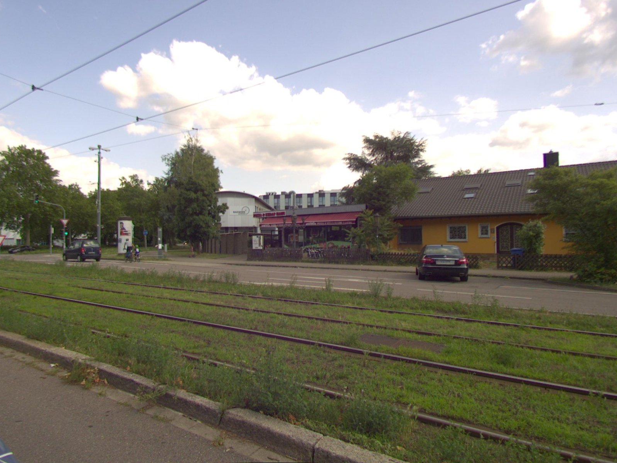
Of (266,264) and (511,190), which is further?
(511,190)

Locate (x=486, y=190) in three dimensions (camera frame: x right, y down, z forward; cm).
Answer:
(1431, -322, 3228)

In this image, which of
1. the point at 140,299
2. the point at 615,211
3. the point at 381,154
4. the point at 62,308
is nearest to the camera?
the point at 62,308

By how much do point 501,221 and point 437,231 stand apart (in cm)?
435

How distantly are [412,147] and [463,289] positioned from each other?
4734 centimetres

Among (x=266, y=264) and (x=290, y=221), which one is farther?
(x=290, y=221)

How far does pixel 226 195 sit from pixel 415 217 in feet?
132

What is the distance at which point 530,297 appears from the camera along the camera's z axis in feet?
37.4

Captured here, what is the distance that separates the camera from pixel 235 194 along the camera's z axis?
6371 centimetres

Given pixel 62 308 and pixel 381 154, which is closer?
pixel 62 308

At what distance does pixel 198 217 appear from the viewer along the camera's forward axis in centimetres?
3848

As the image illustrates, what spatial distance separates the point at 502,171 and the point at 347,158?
101ft

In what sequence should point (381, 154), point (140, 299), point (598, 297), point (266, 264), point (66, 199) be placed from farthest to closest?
point (66, 199) → point (381, 154) → point (266, 264) → point (598, 297) → point (140, 299)

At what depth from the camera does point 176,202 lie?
43585 millimetres

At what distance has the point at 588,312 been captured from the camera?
872 cm

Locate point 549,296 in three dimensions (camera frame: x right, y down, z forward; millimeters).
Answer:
(6907, 1809, 11675)

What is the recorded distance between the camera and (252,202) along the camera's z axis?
6355 cm

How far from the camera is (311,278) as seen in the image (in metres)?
16.7

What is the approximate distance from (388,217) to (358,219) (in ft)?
9.43

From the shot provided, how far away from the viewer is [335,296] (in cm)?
978

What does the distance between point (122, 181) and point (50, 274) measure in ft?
163

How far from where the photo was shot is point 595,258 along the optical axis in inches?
610

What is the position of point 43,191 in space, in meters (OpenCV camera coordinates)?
(-48.34, -7.12, 66.62)
